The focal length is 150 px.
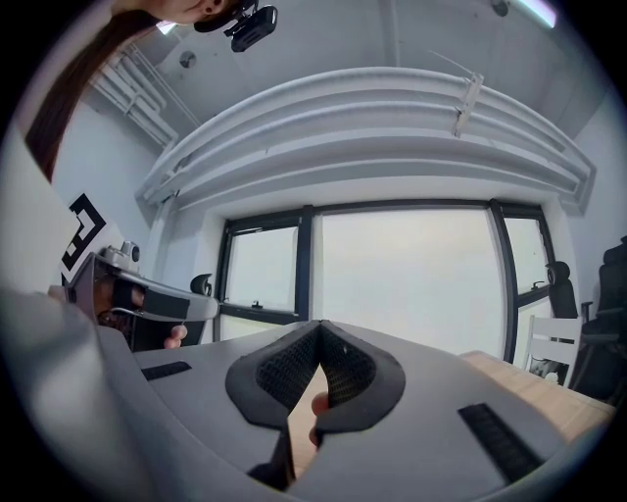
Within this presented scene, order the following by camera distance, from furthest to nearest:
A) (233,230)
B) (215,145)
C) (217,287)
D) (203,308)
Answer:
(233,230)
(217,287)
(215,145)
(203,308)

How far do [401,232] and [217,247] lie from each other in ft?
5.359

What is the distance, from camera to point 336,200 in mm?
1109

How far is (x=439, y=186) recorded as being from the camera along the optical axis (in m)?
0.812

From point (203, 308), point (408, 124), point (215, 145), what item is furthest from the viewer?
point (215, 145)

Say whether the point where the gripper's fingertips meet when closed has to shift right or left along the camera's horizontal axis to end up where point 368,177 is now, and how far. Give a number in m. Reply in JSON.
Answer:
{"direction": "right", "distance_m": 0.314}

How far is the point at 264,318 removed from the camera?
1075 mm

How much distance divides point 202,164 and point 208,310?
1301 mm

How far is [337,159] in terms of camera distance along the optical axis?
934 millimetres

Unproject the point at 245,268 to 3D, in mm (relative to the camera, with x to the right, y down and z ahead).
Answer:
(-682, 179, 1275)

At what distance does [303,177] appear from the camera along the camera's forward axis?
0.963 meters

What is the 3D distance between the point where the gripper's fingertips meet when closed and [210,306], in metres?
0.112

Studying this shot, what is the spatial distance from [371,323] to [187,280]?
1522mm

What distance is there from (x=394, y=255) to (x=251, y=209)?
4.081 feet

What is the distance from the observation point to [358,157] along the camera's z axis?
899mm

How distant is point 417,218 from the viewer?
1.022 metres

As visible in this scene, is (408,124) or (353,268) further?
(353,268)

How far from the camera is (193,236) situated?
1138 mm

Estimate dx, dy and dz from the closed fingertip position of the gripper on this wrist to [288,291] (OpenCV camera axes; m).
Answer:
(-0.234, 0.285, 1.017)

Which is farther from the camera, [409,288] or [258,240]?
[258,240]

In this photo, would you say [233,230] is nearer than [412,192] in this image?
No

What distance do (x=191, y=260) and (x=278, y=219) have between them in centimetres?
87.1

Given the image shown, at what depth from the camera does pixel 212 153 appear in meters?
0.808

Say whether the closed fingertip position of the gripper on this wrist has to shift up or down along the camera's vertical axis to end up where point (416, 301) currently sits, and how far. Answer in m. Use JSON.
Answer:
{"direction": "down", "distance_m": 0.313}

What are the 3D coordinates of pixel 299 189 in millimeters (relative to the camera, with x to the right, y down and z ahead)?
(-136, -407, 970)

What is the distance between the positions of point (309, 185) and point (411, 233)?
0.829 metres

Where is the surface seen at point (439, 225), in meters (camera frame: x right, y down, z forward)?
(0.937, -0.178, 0.959)
